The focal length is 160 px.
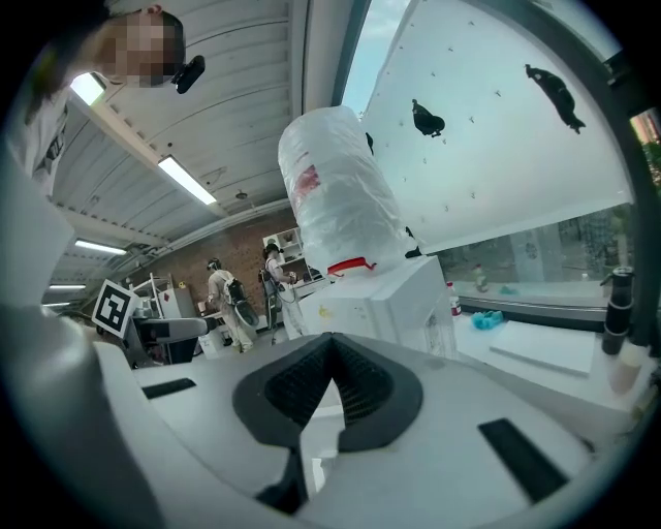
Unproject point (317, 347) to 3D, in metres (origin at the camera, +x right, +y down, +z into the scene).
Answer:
(-0.009, 0.056, 0.089)

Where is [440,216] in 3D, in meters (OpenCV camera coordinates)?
(0.646, -0.249, 0.811)

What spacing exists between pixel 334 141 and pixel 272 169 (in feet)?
9.766

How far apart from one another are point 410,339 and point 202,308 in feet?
13.938

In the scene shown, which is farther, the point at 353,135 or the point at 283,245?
the point at 283,245

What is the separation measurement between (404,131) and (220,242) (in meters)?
4.130

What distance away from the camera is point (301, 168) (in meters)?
0.336

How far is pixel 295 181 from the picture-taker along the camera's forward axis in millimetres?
354

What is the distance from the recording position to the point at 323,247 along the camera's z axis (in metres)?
0.338

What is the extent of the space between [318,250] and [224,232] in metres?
4.060

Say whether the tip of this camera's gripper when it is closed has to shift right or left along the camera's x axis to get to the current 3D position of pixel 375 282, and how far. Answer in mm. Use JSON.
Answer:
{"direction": "right", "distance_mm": 85}

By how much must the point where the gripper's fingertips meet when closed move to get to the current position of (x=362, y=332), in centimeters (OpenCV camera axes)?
(5.5, 6.8, 13.1)

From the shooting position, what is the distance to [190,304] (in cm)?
285.4

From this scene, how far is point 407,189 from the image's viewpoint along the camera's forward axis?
3.254 feet

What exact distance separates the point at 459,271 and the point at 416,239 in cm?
39.5

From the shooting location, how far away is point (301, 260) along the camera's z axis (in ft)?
11.530

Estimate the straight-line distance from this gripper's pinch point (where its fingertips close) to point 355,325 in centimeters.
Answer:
16.0

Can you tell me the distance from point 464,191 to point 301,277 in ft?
10.788

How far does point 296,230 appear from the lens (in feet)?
11.149

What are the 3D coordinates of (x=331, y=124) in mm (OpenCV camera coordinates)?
(-4, -327, 312)

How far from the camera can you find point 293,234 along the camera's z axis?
3397 mm

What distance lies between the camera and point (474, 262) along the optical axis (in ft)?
2.588

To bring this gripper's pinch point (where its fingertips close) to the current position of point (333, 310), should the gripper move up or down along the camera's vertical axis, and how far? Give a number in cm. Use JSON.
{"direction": "down", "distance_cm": 4.7}

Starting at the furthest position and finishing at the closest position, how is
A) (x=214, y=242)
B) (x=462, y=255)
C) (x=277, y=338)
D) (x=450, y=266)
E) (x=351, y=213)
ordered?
(x=214, y=242), (x=277, y=338), (x=450, y=266), (x=462, y=255), (x=351, y=213)

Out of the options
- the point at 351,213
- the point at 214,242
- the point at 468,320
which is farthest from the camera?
the point at 214,242

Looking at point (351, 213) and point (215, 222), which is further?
point (215, 222)

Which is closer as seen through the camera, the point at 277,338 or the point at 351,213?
the point at 351,213
